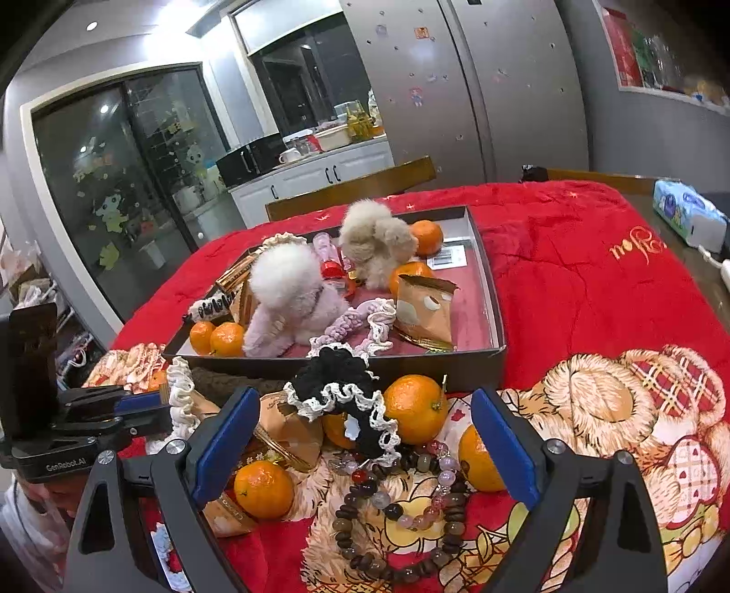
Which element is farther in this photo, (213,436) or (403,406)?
(403,406)

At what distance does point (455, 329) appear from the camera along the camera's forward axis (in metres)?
0.20

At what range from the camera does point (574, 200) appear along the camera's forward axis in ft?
1.00

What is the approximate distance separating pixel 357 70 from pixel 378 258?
2.00 m

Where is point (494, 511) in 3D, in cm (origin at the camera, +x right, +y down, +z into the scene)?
(6.5, 10.1, 10.2)

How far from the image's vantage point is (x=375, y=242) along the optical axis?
0.25 meters

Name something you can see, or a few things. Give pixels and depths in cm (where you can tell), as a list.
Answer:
- tissue pack (684, 214)
- red cloth (570, 282): 20.2 cm
- tray (494, 319)
- bead bracelet (401, 516)
- black-and-white scrunchie (346, 397): 11.4 cm

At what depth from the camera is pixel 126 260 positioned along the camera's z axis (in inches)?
48.49

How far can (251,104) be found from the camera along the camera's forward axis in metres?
1.68

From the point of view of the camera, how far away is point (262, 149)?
1.67 m

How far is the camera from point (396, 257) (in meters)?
0.23

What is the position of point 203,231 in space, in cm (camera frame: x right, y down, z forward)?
(-122.7, -60.5, 184.3)

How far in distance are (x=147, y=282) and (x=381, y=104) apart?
1.66 m

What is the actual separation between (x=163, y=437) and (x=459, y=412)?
7.49 inches

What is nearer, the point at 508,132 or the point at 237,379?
the point at 237,379

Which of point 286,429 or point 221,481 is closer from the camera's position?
point 221,481

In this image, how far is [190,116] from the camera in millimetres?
1524

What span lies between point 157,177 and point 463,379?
209.7cm
